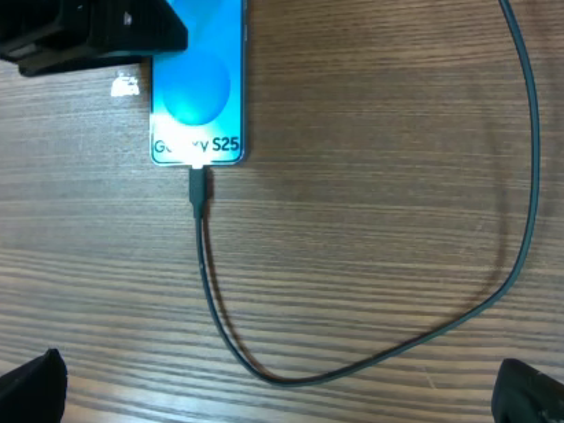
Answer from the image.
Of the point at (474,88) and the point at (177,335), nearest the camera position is the point at (474,88).
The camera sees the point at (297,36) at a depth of 28.9 centimeters.
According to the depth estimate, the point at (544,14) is 25.1 centimeters from the camera.
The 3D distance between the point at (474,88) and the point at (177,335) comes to 25.2 centimeters.
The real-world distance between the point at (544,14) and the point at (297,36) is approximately 14.4 centimeters.
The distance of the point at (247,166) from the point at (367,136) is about 8.1 centimeters.
